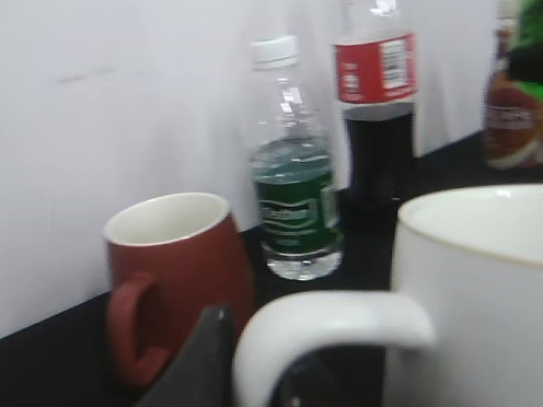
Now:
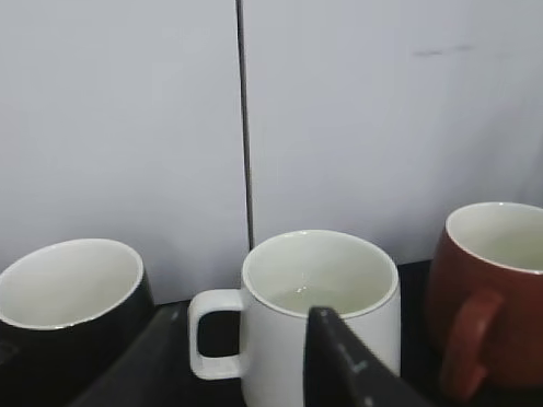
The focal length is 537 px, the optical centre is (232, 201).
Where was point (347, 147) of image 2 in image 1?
[99, 168]
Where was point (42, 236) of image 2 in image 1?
out of view
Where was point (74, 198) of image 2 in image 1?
out of view
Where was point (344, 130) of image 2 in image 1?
[91, 152]
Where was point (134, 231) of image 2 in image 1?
out of view
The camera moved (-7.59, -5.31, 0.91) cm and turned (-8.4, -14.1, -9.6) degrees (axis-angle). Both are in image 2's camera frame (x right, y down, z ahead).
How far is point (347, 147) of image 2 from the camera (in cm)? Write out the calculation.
In image 1: (99, 168)
Lens distortion: small
Without the rotation = (99, 168) rotated by (8.4, 14.1, 9.6) degrees = (246, 79)
Disparity in x = 246 - 347 = -101 px
Pixels from centre = 246 - 232 = 14 px
Depth = (focal length · move right - pixels from centre · move ahead) / disparity = (537 · (-7.59) - 14 · 0.91) / (-101) = (-4075.83 - 12.74) / (-101) = -4088.57 / (-101) = 40.5 cm
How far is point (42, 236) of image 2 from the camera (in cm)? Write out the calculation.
In image 1: out of view, so can't triangulate
Estimated depth ≈ 39.1 cm
